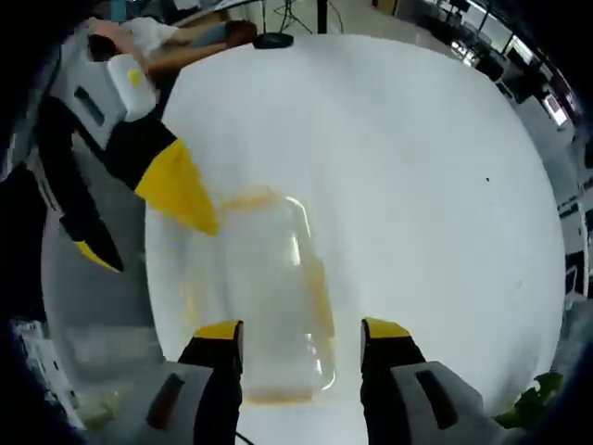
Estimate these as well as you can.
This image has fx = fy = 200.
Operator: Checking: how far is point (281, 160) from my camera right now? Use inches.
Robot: 9.7
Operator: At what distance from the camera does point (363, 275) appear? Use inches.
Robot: 8.3
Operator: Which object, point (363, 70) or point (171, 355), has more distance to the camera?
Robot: point (363, 70)
